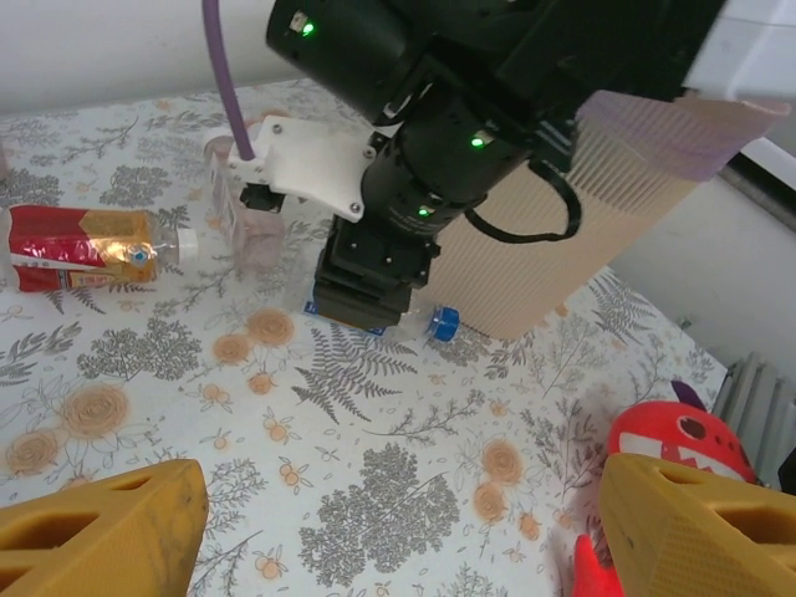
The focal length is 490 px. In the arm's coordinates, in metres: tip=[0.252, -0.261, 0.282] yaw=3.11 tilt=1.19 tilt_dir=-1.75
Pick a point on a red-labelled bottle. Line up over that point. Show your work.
Red-labelled bottle: at (81, 246)
Where the gripper would land: below the picture
Gap right in the picture ≈ -0.169 m
Gap up in the picture ≈ 0.227 m
Picture right, in the arm's axes = (cos(yaw), sin(yaw)) = (cos(3.11), sin(3.11)) = (-1.000, 0.032)
Picture up, in the arm's axes = (-sin(yaw), cos(yaw)) = (-0.032, -1.000)
Move = gap right × picture right + gap up × picture up = -0.169 × (-1.000, 0.032) + 0.227 × (-0.032, -1.000) = (0.162, -0.232) m
New position = tip + move = (0.252, -0.261) + (0.162, -0.232) = (0.414, -0.493) m
Length of the move = √(0.162² + (-0.232)²) = 0.283 m
Already lined up (within 0.02 m)? 0.283 ≥ 0.02, so no
